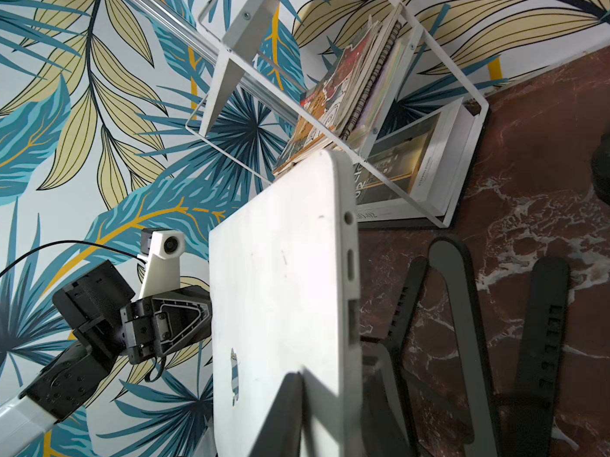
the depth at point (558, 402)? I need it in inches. around 8.7 in
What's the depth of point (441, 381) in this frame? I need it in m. around 0.311 m
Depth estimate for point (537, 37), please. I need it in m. around 0.377 m
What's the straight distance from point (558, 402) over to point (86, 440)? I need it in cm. around 89.3 cm
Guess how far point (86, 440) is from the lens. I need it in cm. around 70.4 cm
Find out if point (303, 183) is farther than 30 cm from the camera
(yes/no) no
